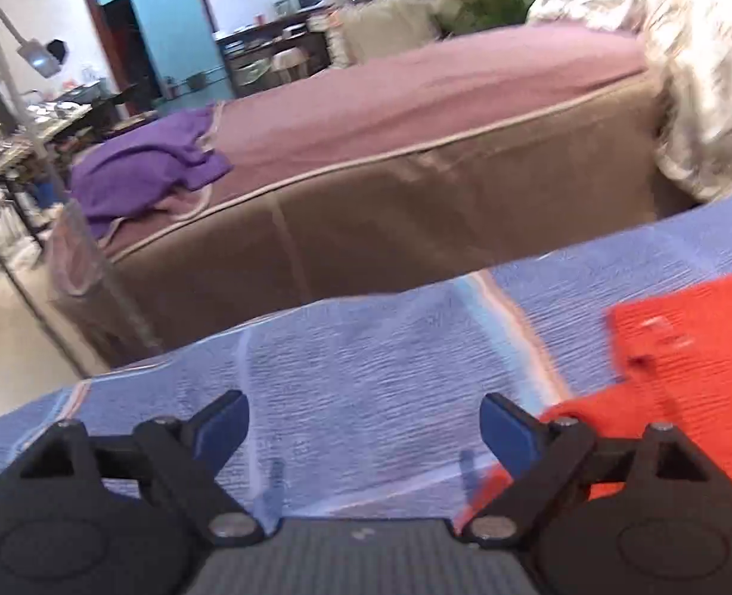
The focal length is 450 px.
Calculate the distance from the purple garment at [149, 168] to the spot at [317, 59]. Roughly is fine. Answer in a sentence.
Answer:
Measured point to point, the purple garment at [149, 168] and the spot at [317, 59] are 3722 millimetres apart.
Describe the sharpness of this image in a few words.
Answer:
Somewhat blurry, with motion blur
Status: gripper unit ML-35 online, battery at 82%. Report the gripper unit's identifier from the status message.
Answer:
The gripper unit's identifier is ML-35.
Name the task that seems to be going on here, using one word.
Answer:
Folding
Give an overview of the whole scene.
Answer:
A two-fingered gripper is held over a blue striped cloth surface, with a red knitted item lying at the right. Behind it is a long padded piece of furniture with a pinkish top and brown side, with a purple cloth draped at one end. The cluttered room beyond has a blue-green panel and tables covered with various items.
